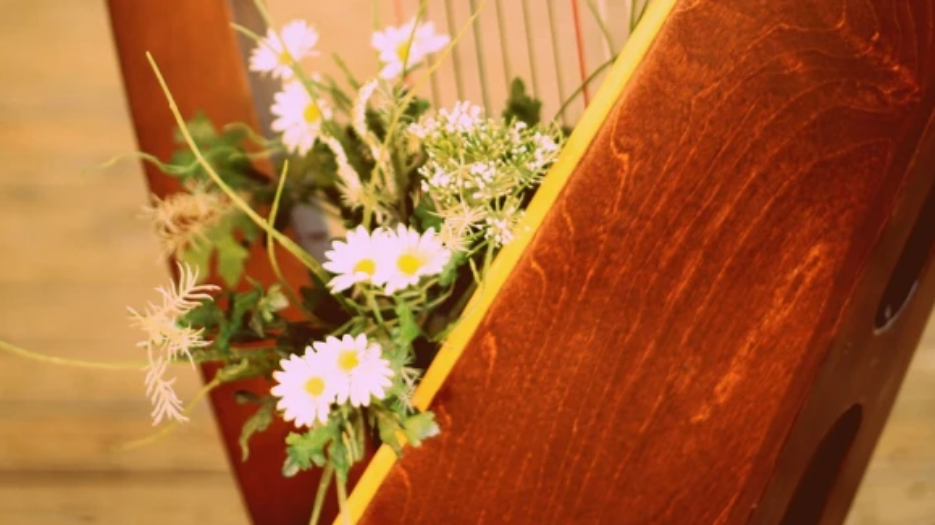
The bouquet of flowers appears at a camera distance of 0.50 metres.
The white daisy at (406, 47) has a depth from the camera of 0.56 metres.
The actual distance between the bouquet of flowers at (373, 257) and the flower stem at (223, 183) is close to 0.08 metres.
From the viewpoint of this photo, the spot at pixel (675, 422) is 0.55 metres away.
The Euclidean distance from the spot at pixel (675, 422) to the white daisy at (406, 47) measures 0.20 metres.
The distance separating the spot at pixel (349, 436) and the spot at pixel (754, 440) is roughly 0.18 metres.
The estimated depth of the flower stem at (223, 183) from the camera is 0.53 metres.
